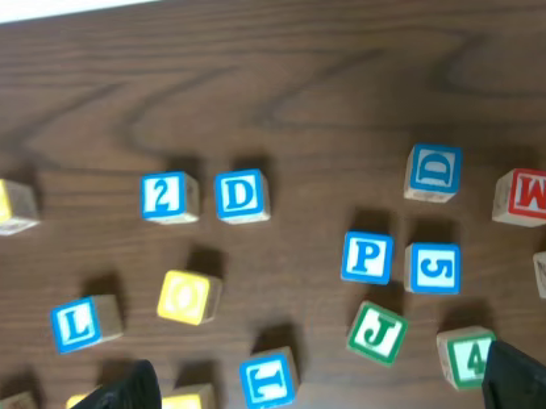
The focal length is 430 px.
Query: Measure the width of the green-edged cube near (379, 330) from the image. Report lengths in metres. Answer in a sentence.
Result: Measured across, the green-edged cube near (379, 330) comes to 0.031 metres.
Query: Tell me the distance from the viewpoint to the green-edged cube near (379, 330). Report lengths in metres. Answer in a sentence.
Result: The range from the camera to the green-edged cube near (379, 330) is 0.264 metres.
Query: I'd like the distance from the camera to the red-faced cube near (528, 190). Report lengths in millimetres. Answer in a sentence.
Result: Looking through the camera, the red-faced cube near (528, 190) is about 265 millimetres away.
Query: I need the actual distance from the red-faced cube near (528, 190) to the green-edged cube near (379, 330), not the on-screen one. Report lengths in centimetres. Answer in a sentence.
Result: The red-faced cube near (528, 190) and the green-edged cube near (379, 330) sit about 12.8 centimetres from each other.
